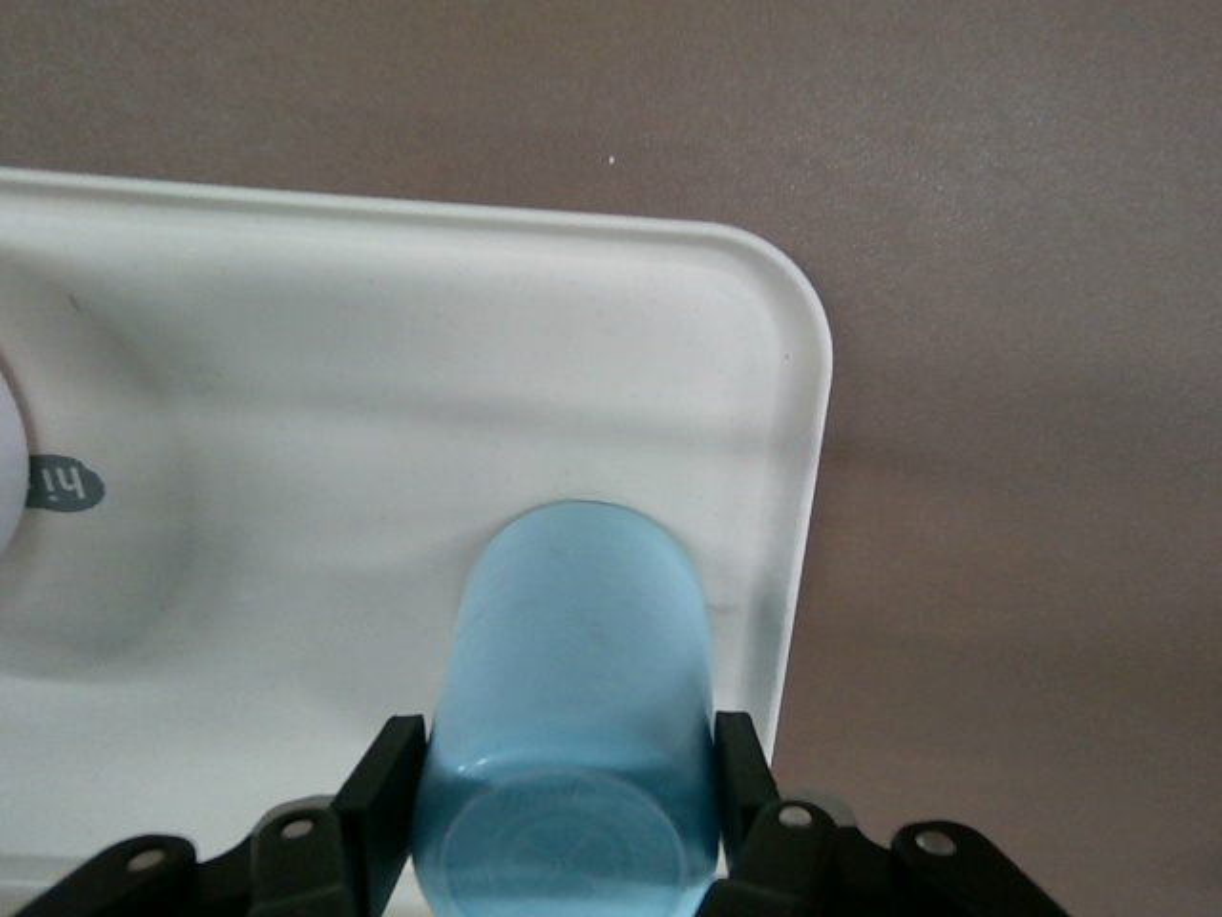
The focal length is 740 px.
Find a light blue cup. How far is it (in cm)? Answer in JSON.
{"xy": [566, 801], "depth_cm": 12.0}
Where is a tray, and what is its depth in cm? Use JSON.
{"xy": [312, 392], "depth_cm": 19.0}
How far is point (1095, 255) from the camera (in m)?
0.18
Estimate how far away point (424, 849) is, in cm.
12.4
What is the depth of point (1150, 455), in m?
0.20
